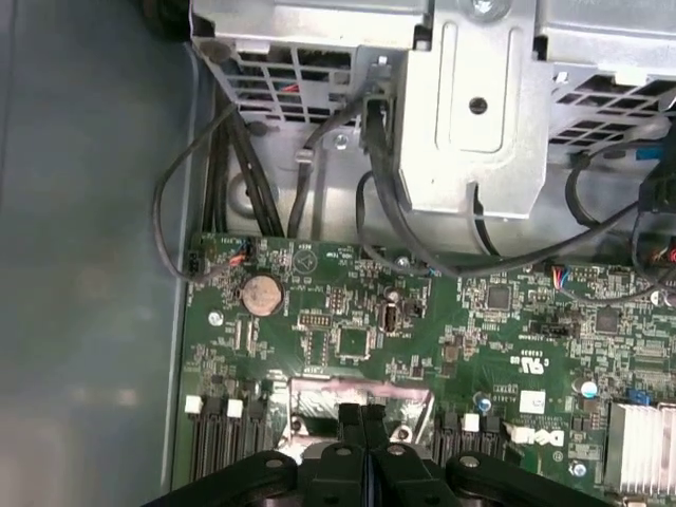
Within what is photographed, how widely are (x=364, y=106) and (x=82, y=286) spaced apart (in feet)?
0.38

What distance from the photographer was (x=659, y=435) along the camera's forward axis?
0.21m

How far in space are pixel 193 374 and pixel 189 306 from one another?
0.116ft

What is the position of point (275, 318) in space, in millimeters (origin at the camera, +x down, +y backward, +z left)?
(31, -218, 31)

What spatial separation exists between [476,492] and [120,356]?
13.2 cm

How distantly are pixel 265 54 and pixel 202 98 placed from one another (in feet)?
0.25

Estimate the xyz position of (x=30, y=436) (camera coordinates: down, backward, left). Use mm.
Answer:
(47, -109, 80)

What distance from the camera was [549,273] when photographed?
0.666 feet

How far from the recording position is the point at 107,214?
140 mm

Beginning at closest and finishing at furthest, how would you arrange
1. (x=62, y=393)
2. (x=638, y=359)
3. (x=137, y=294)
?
(x=62, y=393) → (x=137, y=294) → (x=638, y=359)

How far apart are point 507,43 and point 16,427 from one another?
18.0cm

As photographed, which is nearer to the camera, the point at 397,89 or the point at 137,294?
the point at 397,89

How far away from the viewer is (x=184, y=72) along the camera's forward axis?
0.650ft

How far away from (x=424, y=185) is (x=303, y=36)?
0.211 ft

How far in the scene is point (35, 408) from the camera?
110 mm

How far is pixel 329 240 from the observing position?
0.762 feet

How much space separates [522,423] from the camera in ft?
0.71

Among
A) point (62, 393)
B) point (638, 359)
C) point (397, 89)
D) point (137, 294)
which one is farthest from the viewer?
point (638, 359)

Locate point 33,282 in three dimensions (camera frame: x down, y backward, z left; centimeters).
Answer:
(0.6, -10.4, 7.6)

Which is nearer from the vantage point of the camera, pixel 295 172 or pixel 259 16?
pixel 259 16

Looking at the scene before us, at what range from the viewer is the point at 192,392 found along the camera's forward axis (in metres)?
0.22

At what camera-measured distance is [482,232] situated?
222 mm

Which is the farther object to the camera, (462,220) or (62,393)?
(462,220)
